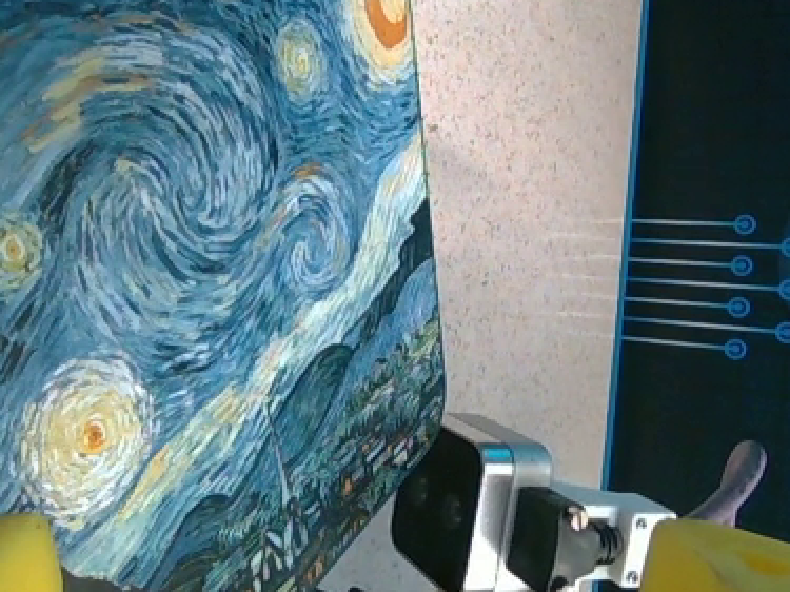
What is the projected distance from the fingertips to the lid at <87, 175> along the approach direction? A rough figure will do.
0.03 m
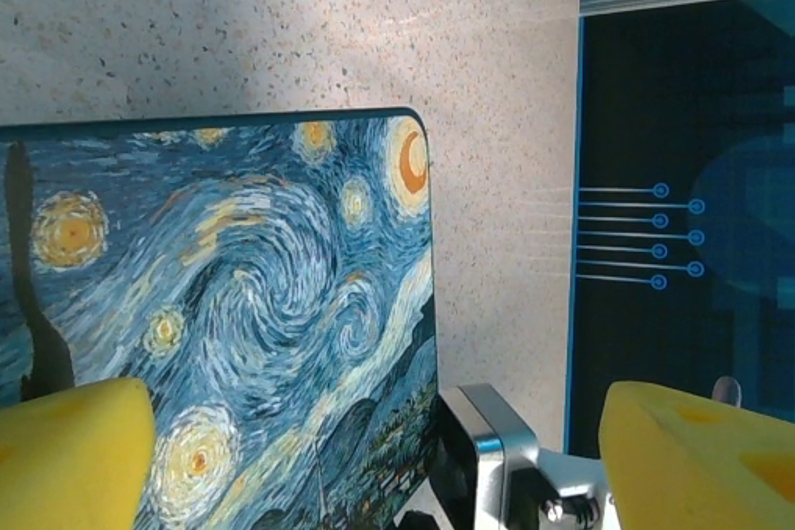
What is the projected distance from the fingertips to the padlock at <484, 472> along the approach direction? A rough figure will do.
0.06 m
